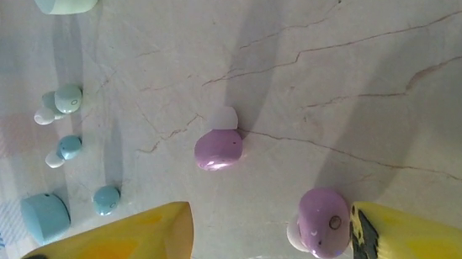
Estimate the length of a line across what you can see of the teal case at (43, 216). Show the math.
Real size ≈ 4.1 cm
Edge pixels: (26, 225), (65, 206)
Apparent size = √((65 - 26)² + (225 - 206)²) = 43 px
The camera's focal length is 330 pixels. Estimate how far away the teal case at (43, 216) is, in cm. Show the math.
Depth = focal length × real size / apparent size = 330 × 4.1 / 43 = 31.5 cm
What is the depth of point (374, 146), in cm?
9.5
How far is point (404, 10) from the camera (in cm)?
8.2
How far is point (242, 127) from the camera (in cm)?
12.9
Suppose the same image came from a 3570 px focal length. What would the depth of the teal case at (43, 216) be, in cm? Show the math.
Depth = focal length × real size / apparent size = 3570 × 4.1 / 43 = 340.4 cm
